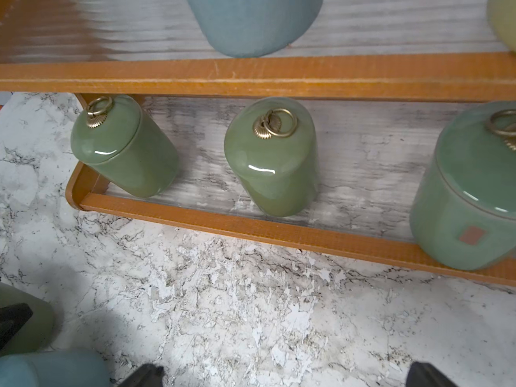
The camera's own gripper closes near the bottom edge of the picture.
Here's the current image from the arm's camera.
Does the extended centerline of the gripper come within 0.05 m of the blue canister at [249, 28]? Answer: No.
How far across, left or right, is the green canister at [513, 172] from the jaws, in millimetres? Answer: 124 mm right.
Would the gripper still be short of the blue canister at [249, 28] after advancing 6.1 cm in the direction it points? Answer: Yes.
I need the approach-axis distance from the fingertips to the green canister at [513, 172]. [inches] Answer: 3.0 in.
